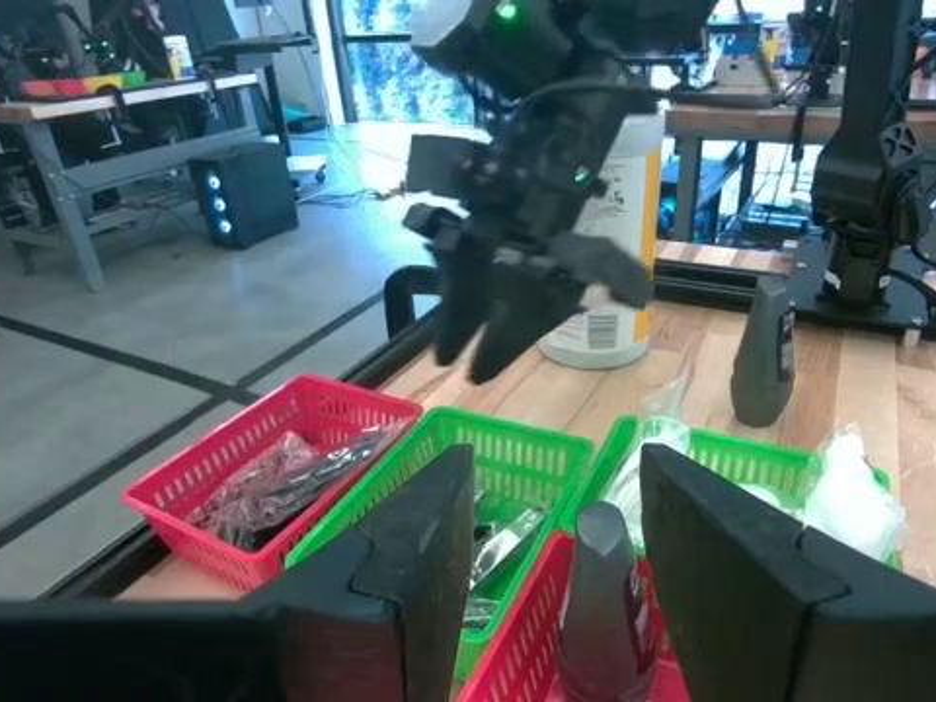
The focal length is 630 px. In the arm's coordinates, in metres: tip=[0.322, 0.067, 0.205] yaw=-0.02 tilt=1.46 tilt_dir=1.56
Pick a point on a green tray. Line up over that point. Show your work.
Green tray: pixel (533, 461)
Where the gripper would land: below the picture
Gap right in the picture ≈ -0.004 m
Gap up in the picture ≈ 0.238 m
Picture right, in the arm's axes = (cos(yaw), sin(yaw)) = (cos(-0.02), sin(-0.02)) = (1.000, -0.020)
Picture up, in the arm's axes = (-sin(yaw), cos(yaw)) = (0.020, 1.000)
Move = gap right * picture right + gap up * picture up = -0.004 * (1.000, -0.020) + 0.238 * (0.020, 1.000) = (0.001, 0.238) m
New position = tip + move = (0.322, 0.067) + (0.001, 0.238) = (0.323, 0.305) m
Length of the move = sqrt(0.001^2 + 0.238^2) = 0.238 m
Lined up already (within 0.02 m)? 0.238 >= 0.02, so no
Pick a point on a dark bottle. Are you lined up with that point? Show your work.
Dark bottle: pixel (607, 640)
Where the gripper would land: below the picture
Gap right in the picture ≈ 0.021 m
Gap up in the picture ≈ 0.082 m
Picture right, in the arm's axes = (cos(yaw), sin(yaw)) = (cos(-0.02), sin(-0.02)) = (1.000, -0.020)
Picture up, in the arm's axes = (-sin(yaw), cos(yaw)) = (0.020, 1.000)
Move = gap right * picture right + gap up * picture up = 0.021 * (1.000, -0.020) + 0.082 * (0.020, 1.000) = (0.023, 0.082) m
New position = tip + move = (0.322, 0.067) + (0.023, 0.082) = (0.345, 0.149) m
Length of the move = sqrt(0.023^2 + 0.082^2) = 0.085 m
Lined up (within 0.02 m)? 0.085 >= 0.02, so no
